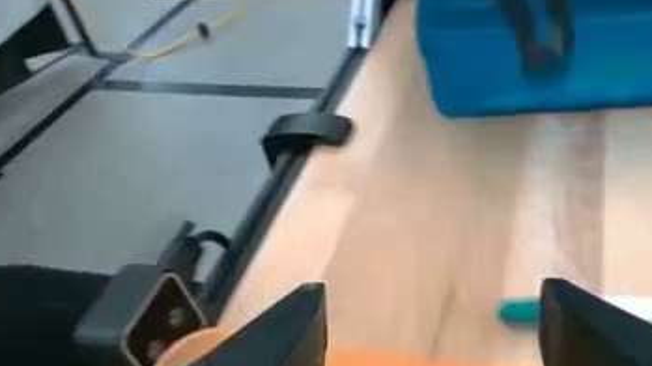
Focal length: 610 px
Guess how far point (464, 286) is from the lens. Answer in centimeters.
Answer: Roughly 29.8 centimeters.
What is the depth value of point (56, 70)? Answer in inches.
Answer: That's 100.8 inches.
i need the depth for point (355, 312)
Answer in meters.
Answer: About 0.299 meters from the camera.
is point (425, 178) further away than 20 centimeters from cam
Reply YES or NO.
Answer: YES
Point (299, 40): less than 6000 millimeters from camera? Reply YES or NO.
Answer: YES
